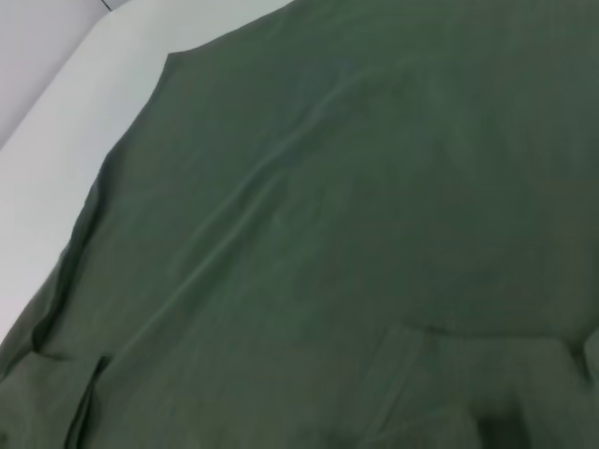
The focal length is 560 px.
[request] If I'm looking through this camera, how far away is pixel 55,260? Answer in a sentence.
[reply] I'd estimate 52.4 centimetres.
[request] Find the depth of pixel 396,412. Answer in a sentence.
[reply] Its depth is about 23.9 centimetres.
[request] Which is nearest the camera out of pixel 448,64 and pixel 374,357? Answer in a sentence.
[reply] Pixel 374,357 sits closer.
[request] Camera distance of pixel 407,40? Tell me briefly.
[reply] Roughly 43.4 centimetres.
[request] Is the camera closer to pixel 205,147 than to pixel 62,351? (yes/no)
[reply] no
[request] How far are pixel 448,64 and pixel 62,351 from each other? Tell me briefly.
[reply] Approximately 33.8 centimetres.
